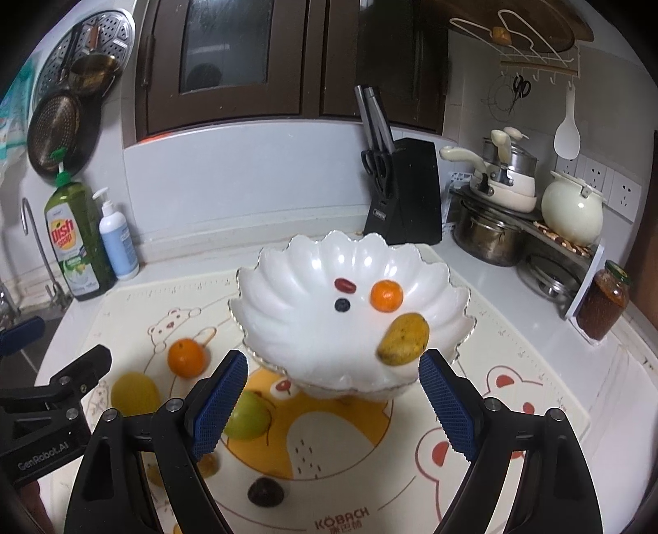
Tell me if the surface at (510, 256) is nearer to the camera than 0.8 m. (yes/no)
Yes.

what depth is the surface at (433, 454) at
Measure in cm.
~18.5 cm.

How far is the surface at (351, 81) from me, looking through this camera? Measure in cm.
~43.9 cm.

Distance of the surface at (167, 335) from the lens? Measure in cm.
~28.8 cm.

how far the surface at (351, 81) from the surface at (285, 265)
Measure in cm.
~44.8 cm.

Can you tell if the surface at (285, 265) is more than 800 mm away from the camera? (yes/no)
No.

